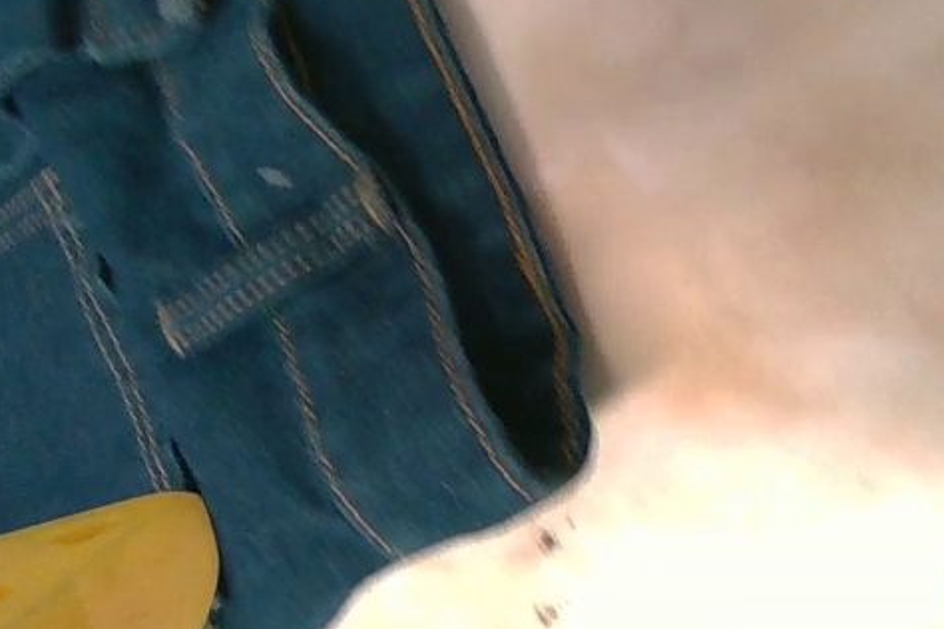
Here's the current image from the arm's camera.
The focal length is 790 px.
How far is the denim laterally from where the fingertips are?
7.0 centimetres to the left

Estimate how much forward motion is left before the fingertips draw even with the denim.
7.5 centimetres

